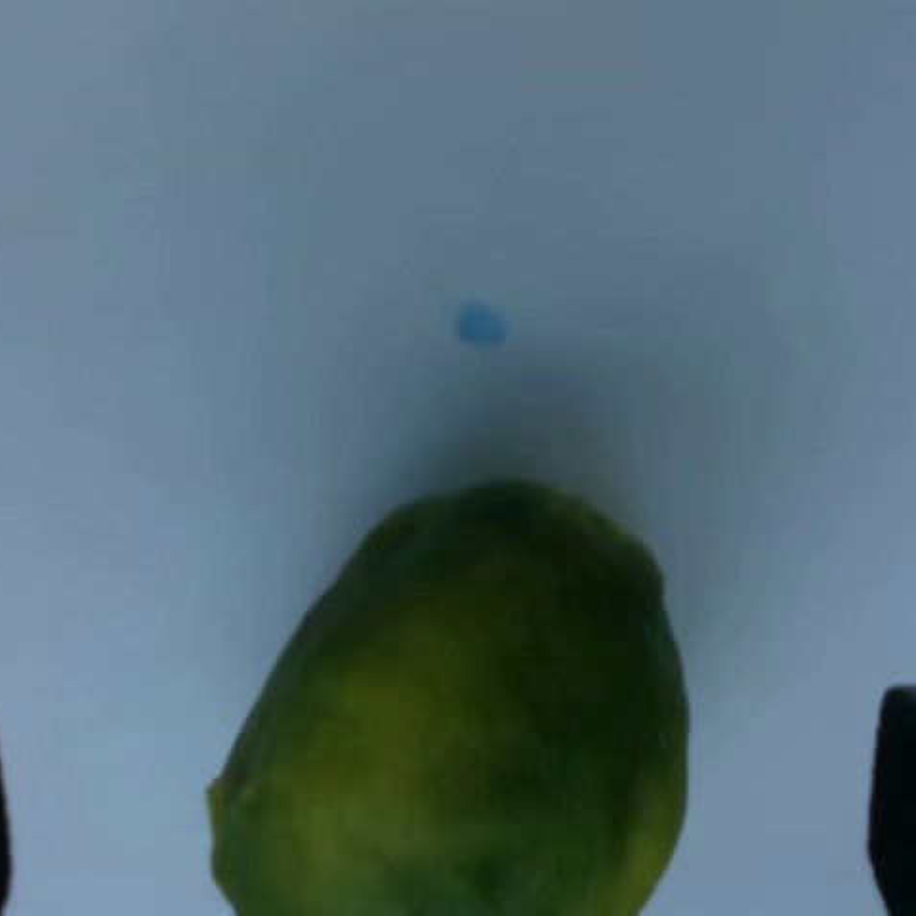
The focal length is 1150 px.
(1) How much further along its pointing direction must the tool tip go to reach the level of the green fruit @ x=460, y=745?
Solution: Approx. 1.5 cm.
